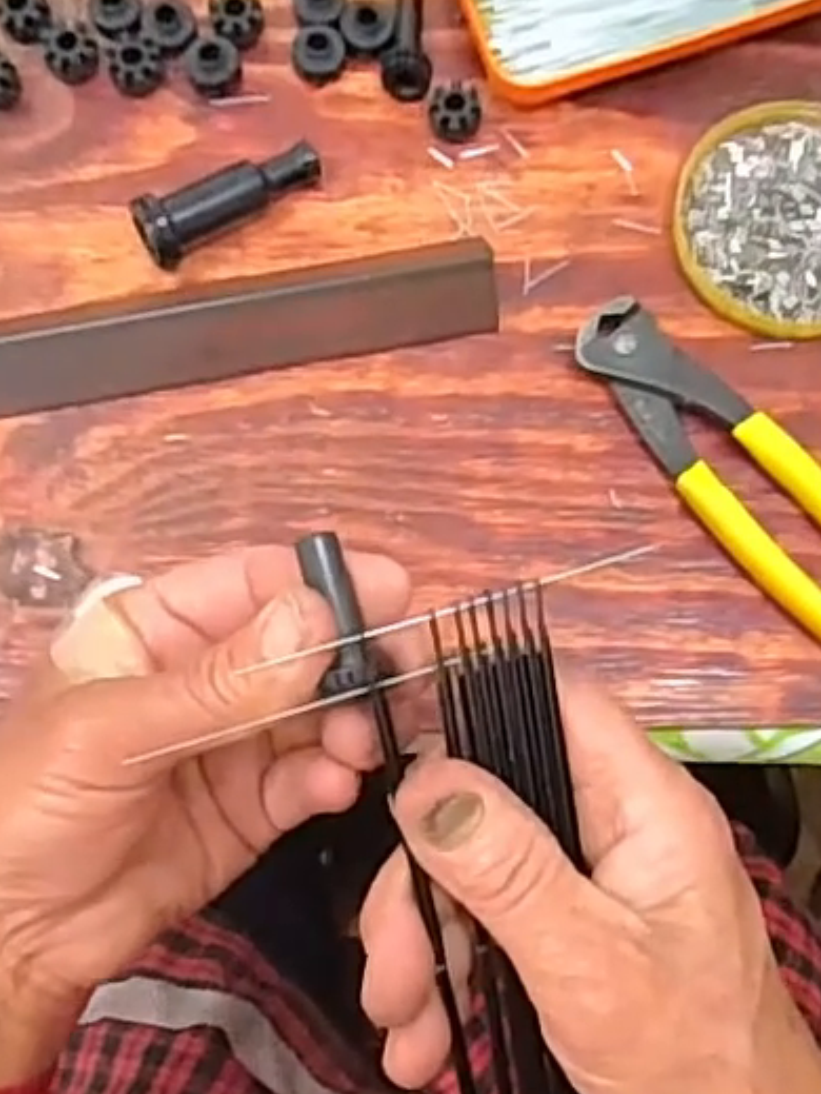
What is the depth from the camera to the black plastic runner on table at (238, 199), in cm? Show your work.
Edges: (139, 238), (322, 171)
Physical size parallel to the image plane ≈ 6.7 cm
Size in the image = √((322 - 139)² + (238 - 171)²) = 195 px
Focal length ≈ 1200 px
Distance from the camera = focal length · physical size / size in the image = 1200 · 6.7 / 195 = 41.2 cm
